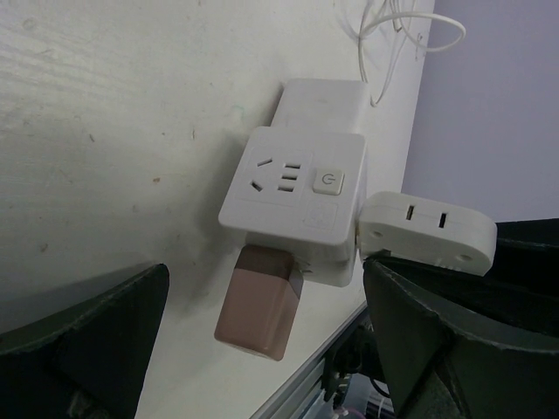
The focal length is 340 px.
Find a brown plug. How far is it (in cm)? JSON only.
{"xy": [259, 305], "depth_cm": 14.5}
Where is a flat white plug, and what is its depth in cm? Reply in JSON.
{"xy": [428, 229], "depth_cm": 13.5}
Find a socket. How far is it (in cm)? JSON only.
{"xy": [293, 187], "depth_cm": 15.3}
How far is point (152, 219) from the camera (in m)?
0.148
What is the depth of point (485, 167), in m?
0.666
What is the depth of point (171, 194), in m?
0.155
